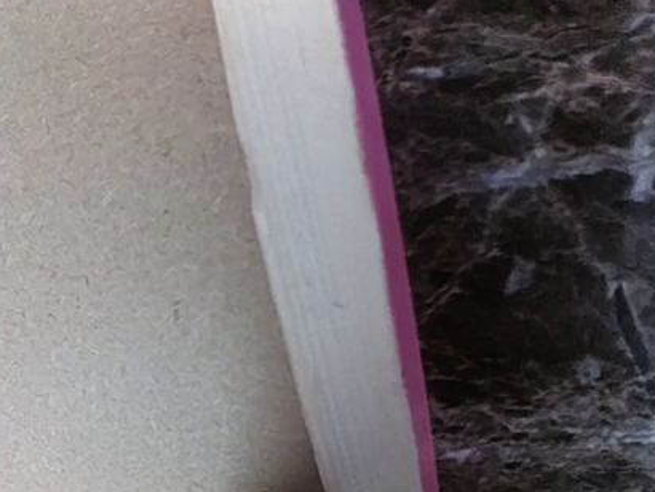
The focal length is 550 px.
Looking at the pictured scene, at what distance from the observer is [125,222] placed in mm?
86

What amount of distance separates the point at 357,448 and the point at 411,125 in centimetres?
5.2

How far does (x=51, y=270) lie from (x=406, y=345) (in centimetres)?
6.4

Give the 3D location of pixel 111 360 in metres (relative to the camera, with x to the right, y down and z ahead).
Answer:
(-0.040, 0.020, 0.093)

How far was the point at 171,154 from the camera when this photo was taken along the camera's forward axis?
8.2cm

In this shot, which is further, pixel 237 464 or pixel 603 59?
pixel 237 464

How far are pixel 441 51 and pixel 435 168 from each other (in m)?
0.017

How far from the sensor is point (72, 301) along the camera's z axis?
0.300 ft

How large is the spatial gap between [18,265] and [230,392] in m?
0.047

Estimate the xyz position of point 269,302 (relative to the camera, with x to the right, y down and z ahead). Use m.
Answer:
(-0.009, 0.009, 0.084)

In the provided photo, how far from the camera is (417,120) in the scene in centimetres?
7.6

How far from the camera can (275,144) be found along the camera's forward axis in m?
0.077

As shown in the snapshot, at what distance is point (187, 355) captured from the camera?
0.089 meters

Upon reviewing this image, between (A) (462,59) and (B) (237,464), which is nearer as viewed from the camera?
(A) (462,59)

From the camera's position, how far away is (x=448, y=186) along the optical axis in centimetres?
7.8

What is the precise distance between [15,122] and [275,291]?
56 mm

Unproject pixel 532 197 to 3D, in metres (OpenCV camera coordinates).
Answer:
(0.030, -0.007, 0.075)

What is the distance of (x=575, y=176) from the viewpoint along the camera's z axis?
0.240ft

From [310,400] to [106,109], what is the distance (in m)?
0.057

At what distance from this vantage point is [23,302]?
0.094 m
